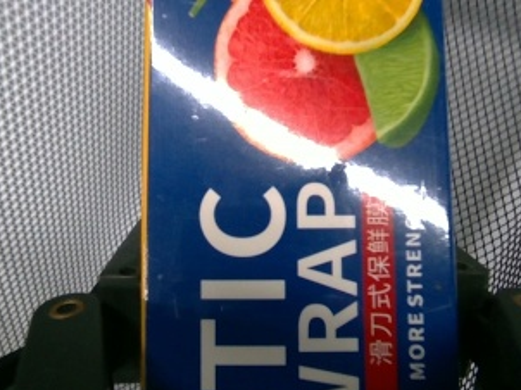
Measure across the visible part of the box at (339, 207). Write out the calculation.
Physical size ≈ 4.7 cm
Opposite edges: (144, 207), (449, 207)
Size in pixels = 449 - 144 = 305 px
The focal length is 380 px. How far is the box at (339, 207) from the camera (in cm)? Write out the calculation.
Distance = focal length × physical size / size in pixels = 380 × 4.7 / 305 = 5.9 cm
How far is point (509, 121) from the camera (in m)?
0.166
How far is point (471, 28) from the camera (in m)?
0.172
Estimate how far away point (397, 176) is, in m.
0.056
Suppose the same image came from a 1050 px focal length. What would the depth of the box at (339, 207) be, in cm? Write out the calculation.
Distance = focal length × physical size / size in pixels = 1050 × 4.7 / 305 = 16.2 cm
